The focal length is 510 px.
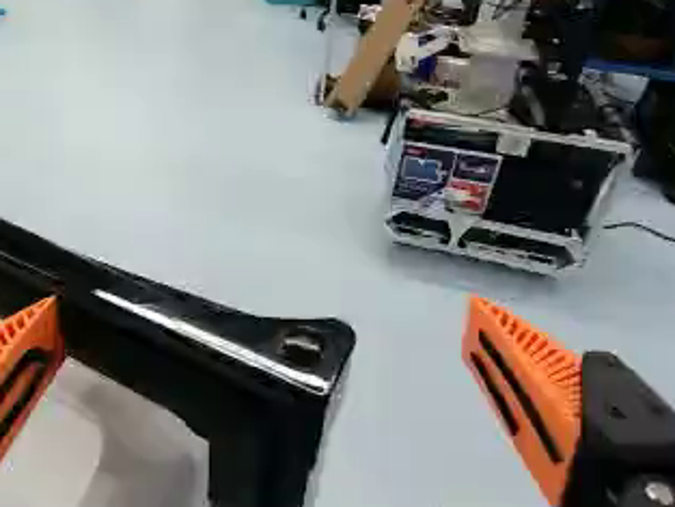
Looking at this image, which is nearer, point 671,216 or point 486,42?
point 486,42

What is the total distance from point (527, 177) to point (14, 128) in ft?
5.979

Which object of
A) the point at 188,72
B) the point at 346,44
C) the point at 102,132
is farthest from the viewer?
the point at 346,44

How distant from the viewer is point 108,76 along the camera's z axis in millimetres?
2368

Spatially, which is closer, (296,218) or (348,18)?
(296,218)

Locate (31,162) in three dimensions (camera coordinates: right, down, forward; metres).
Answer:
(-1.072, -0.312, 1.646)

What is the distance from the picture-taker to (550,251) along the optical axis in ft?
5.009

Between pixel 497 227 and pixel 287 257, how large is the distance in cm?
58.2

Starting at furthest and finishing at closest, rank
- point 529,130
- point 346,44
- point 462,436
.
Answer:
1. point 346,44
2. point 529,130
3. point 462,436

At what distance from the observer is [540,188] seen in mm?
1417

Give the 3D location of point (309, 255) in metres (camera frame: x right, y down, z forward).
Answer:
(-0.084, 0.005, 1.500)

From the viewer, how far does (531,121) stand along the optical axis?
1.393 meters

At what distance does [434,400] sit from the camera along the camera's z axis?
3.882ft

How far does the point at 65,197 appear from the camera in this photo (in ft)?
5.022

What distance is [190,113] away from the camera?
2.151 meters

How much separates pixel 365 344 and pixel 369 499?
384 mm

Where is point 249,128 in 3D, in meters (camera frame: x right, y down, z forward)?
(-0.373, -0.527, 2.106)

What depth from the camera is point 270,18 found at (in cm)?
359.3

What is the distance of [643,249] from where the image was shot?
5.905 feet

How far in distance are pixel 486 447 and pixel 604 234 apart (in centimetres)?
103.0

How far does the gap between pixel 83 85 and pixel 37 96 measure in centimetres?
22.9

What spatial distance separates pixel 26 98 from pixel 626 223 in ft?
7.936

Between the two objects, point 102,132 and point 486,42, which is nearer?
point 486,42
